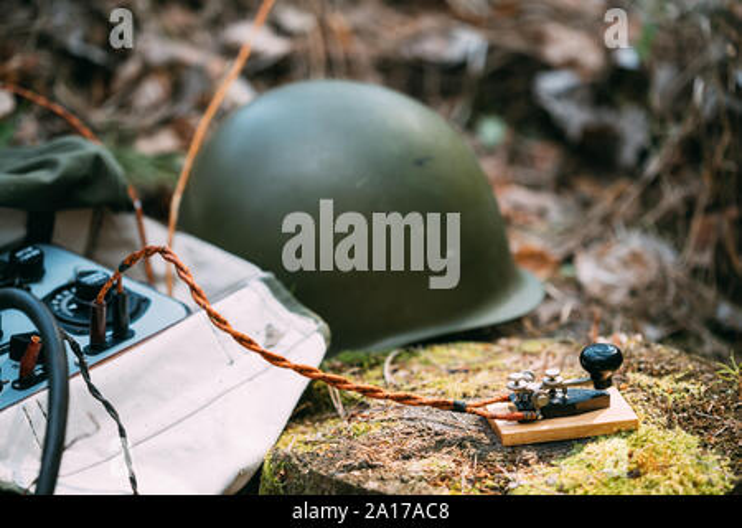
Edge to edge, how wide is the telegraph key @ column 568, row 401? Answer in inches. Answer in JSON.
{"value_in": 2.0}
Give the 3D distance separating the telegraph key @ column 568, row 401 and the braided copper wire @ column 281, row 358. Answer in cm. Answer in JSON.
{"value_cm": 20.7}
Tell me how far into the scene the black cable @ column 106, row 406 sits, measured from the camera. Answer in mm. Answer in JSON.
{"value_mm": 722}
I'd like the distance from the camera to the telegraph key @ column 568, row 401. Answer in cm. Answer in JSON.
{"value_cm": 75.3}
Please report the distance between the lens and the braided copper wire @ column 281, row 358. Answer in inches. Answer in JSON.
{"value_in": 29.0}
